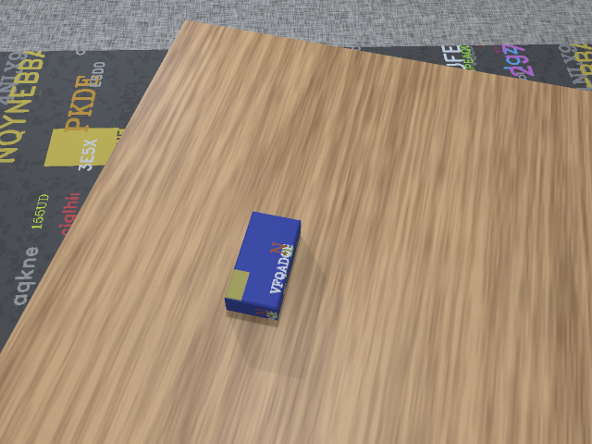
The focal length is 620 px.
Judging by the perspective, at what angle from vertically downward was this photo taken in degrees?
~34°

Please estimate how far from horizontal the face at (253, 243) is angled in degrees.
~0°

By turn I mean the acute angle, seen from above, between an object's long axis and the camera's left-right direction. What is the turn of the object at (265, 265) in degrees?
~77°

